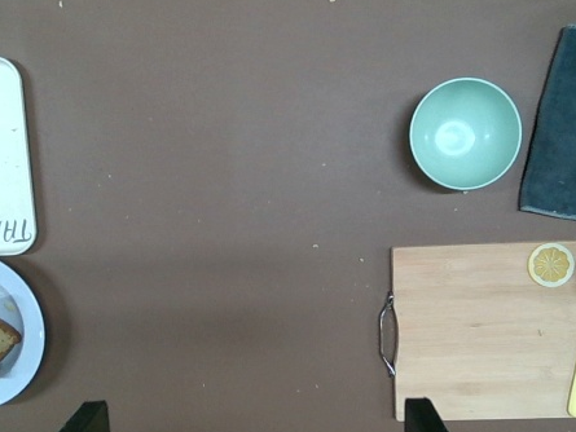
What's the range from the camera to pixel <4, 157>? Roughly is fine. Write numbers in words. Sixty-eight centimetres
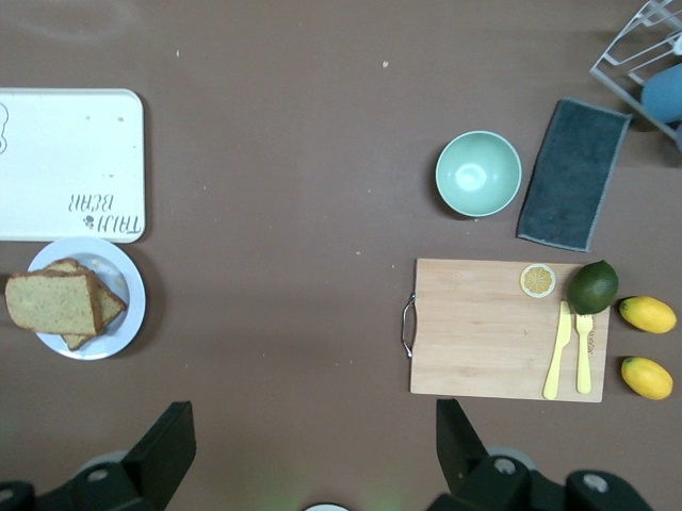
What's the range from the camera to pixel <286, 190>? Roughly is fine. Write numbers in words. Seventy-one centimetres
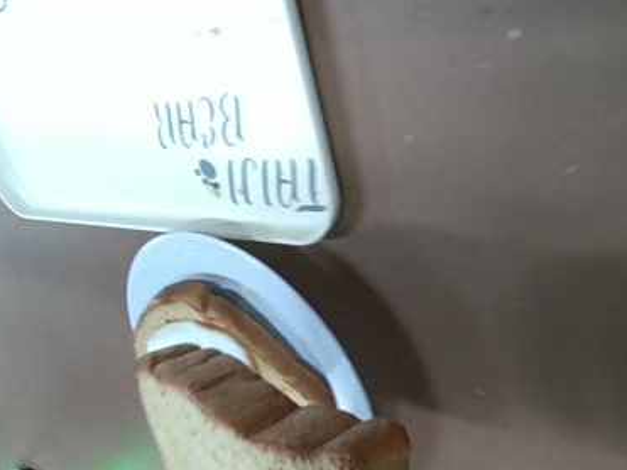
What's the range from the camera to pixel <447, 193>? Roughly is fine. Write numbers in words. Thirty-one centimetres
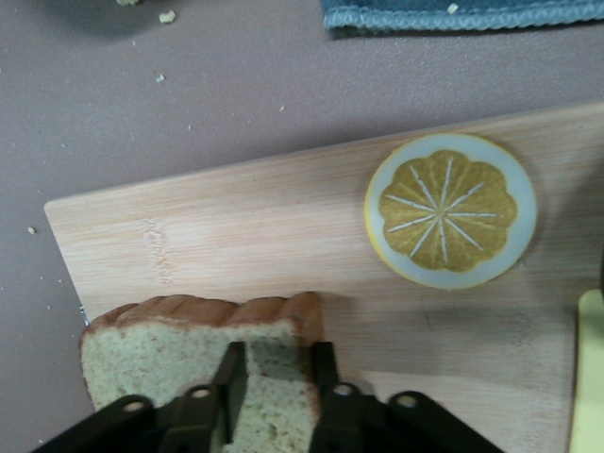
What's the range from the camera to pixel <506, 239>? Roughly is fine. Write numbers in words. Thirteen centimetres
